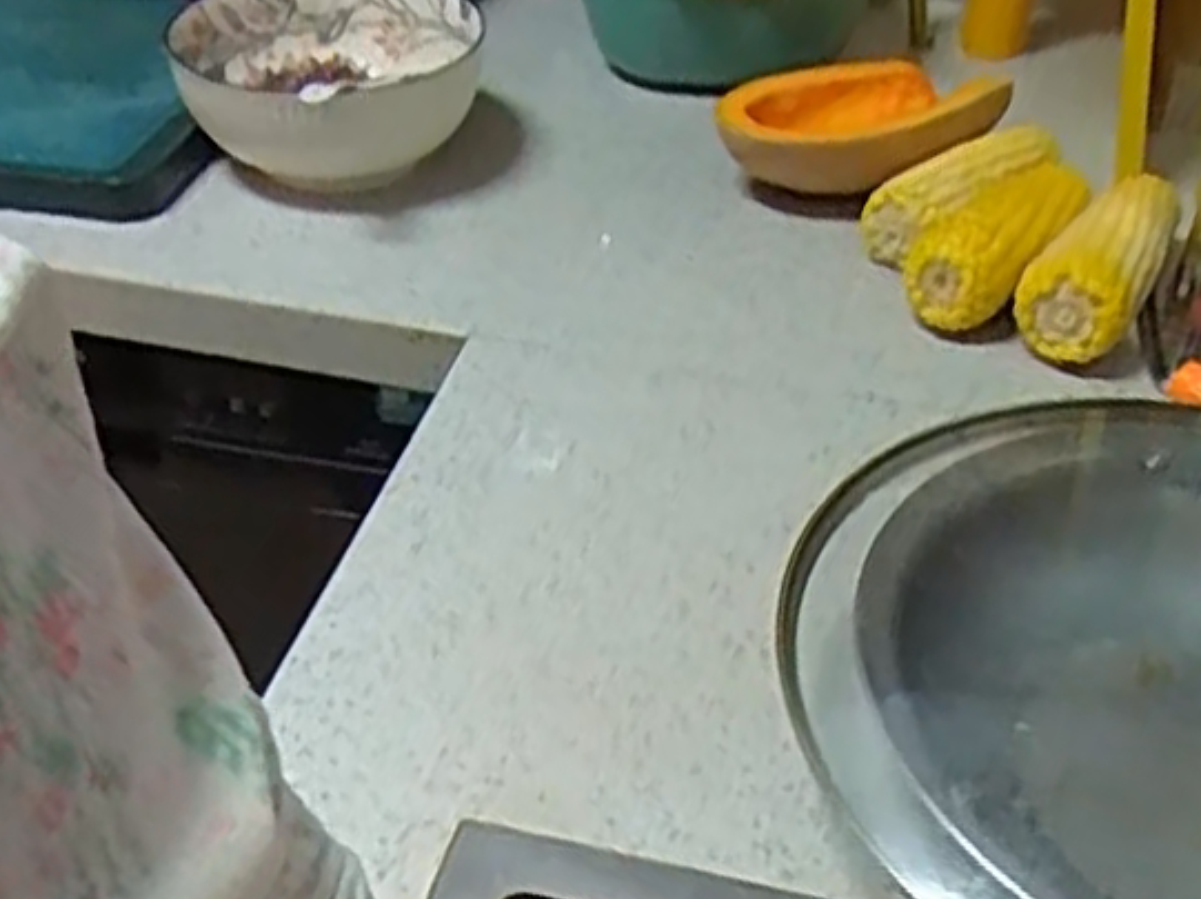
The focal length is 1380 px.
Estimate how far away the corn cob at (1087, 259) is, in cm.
77.5
